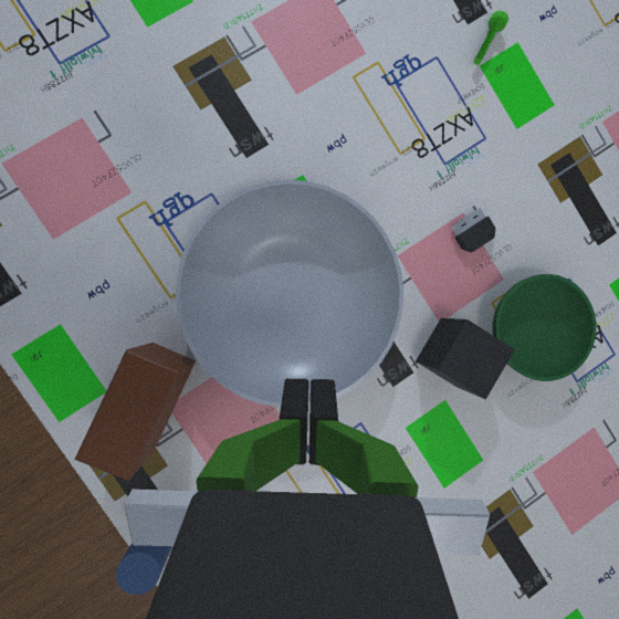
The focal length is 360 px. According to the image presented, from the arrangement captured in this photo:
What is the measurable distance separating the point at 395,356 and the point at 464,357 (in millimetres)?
55

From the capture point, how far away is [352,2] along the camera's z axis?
29.1cm

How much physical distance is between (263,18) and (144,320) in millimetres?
252

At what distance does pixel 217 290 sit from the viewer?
0.27 metres

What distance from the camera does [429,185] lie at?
11.72 inches

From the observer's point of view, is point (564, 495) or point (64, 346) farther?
point (564, 495)

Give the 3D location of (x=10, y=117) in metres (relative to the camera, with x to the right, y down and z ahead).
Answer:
(-0.219, -0.140, 0.267)

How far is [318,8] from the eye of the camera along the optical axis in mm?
289

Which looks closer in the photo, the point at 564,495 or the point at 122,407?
the point at 122,407

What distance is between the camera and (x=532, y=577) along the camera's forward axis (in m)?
0.31

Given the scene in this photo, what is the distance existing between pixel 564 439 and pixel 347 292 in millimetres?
225

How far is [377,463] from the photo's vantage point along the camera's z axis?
113 mm

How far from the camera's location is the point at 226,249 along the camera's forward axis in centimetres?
26.9

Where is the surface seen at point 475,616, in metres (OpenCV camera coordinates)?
(0.138, 0.254, 0.302)

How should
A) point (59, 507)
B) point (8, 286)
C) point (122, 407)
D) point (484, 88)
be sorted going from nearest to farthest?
point (122, 407)
point (8, 286)
point (484, 88)
point (59, 507)

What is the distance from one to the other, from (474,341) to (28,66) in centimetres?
38.1

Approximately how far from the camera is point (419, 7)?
29.7 cm
